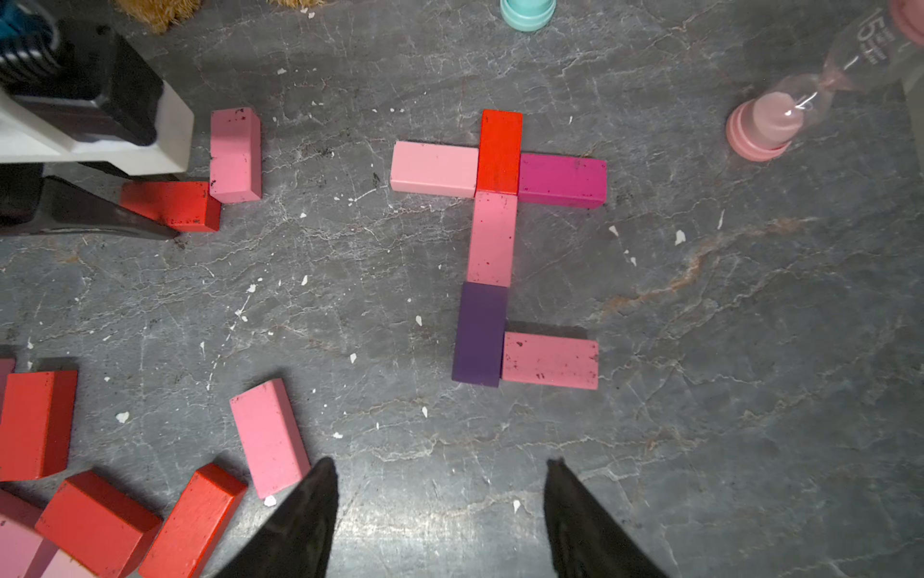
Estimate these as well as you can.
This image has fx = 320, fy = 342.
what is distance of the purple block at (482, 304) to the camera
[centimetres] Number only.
21.1

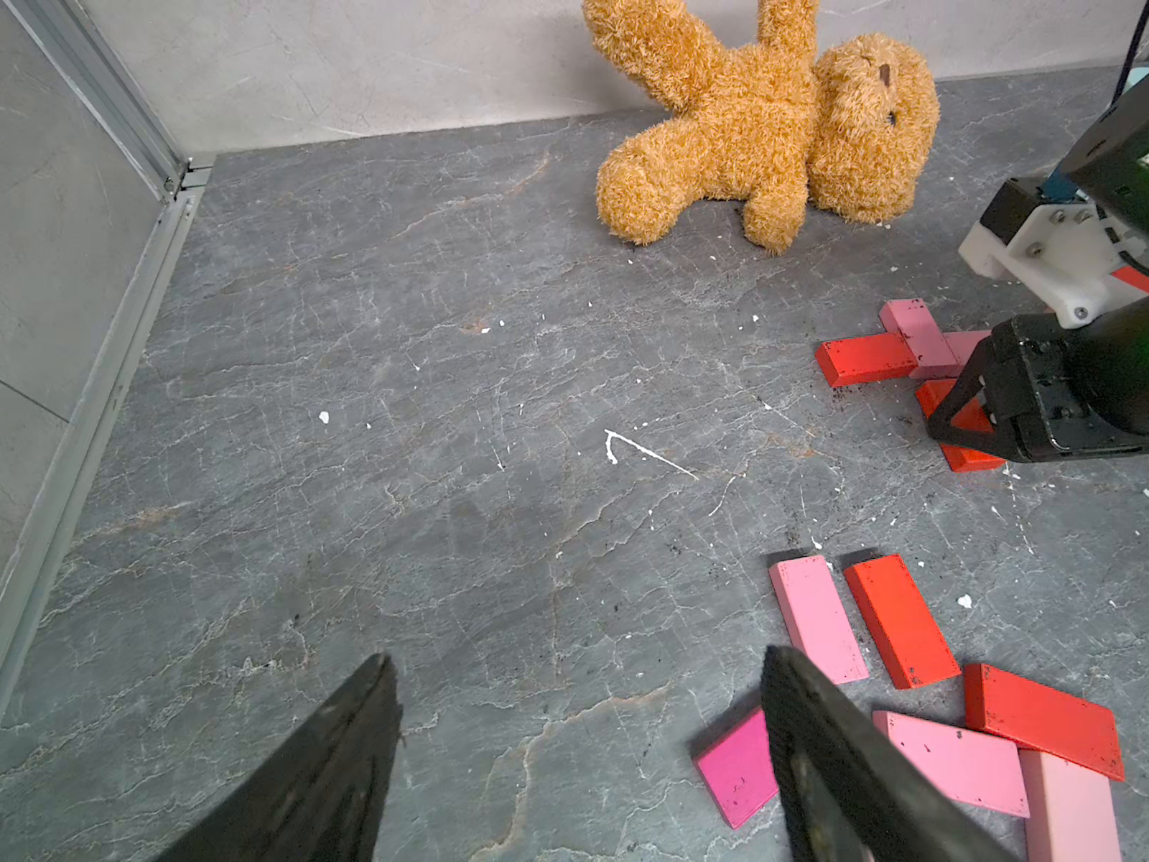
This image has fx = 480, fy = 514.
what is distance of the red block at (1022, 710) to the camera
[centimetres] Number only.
24.0

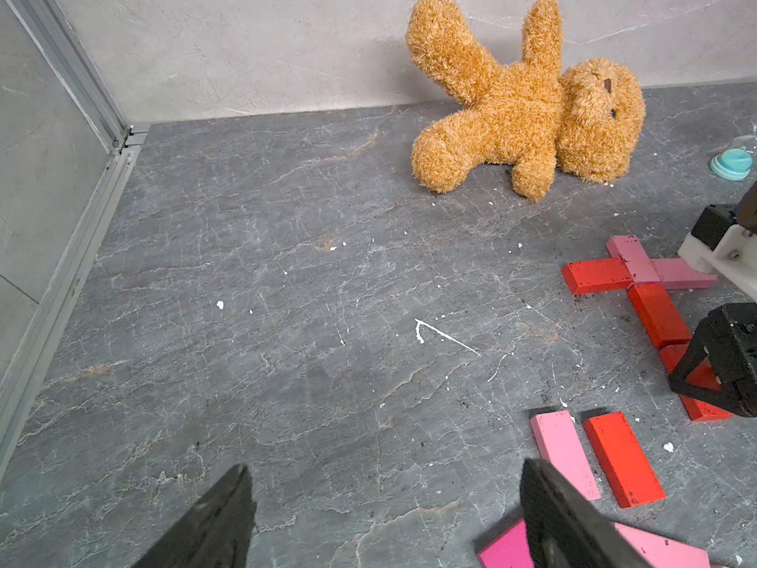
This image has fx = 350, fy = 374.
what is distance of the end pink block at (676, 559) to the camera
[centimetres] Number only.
23.6

